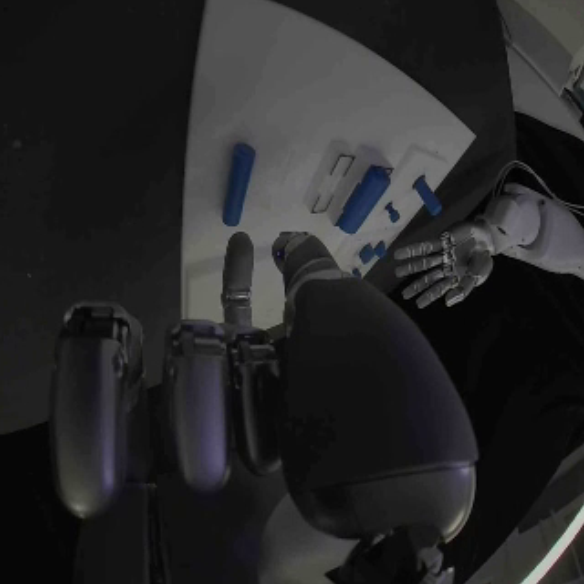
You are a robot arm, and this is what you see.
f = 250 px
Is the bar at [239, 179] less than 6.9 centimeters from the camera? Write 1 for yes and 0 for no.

0

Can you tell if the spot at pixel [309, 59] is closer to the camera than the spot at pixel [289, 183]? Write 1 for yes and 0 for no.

1

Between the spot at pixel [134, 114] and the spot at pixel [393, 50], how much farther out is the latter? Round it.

The spot at pixel [393, 50] is 4 centimeters farther back.

